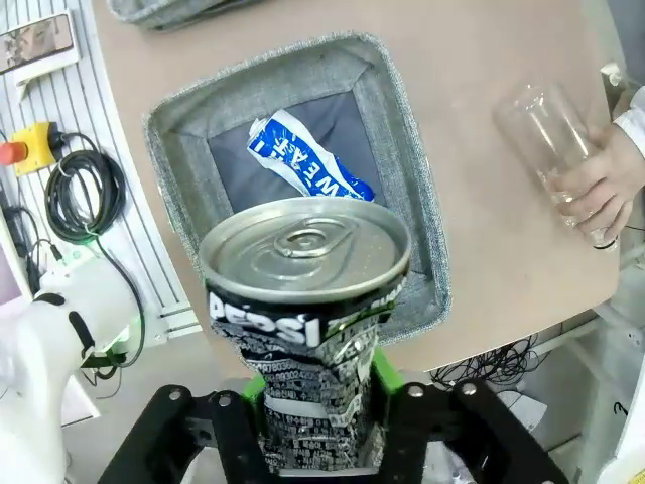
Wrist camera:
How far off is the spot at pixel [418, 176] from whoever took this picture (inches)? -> 12.5 inches
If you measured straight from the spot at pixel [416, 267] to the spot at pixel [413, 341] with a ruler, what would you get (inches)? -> 4.4 inches
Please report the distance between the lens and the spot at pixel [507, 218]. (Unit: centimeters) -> 39.6 centimeters
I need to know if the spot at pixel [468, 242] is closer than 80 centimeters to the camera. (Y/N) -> Y
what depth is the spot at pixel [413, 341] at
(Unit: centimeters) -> 44.4 centimeters
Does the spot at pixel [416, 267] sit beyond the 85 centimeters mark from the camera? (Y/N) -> N
